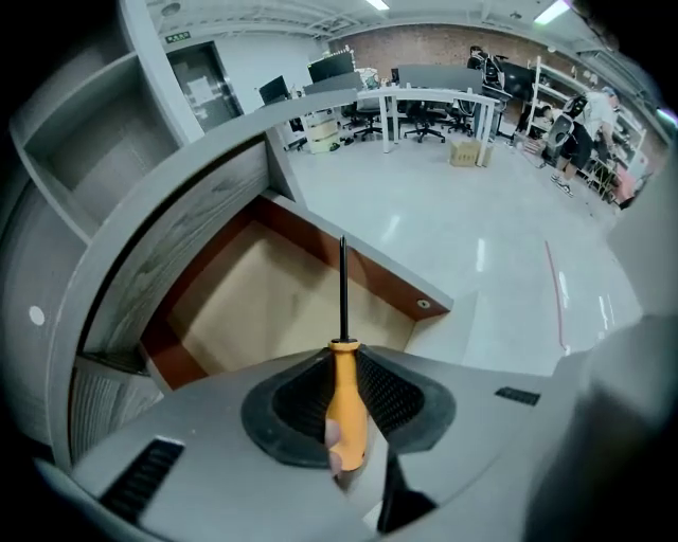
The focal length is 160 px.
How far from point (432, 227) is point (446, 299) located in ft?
3.353

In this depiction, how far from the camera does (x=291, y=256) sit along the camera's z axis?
0.176 meters

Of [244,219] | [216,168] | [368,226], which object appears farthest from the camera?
[368,226]

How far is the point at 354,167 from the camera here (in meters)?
1.634

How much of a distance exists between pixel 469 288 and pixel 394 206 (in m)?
0.754

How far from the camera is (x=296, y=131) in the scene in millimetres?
2546

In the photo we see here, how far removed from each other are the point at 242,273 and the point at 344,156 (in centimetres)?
236.4

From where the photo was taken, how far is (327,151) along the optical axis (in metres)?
2.190

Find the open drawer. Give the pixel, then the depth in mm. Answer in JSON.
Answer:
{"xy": [255, 302], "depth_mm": 152}

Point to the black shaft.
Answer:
(342, 287)

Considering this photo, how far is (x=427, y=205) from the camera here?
1064 millimetres

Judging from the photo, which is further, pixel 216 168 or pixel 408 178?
pixel 408 178

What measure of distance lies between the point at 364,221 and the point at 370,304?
99.8cm

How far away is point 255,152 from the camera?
10.1 cm

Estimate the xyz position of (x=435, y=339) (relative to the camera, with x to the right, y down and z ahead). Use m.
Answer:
(0.078, 0.058, 0.113)

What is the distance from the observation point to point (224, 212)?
0.109 m

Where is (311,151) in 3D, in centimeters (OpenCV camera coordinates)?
(-46.8, -192.3, 225.6)

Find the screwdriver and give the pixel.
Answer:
(346,408)

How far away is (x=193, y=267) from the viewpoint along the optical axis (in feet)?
0.469

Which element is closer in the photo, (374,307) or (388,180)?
(374,307)
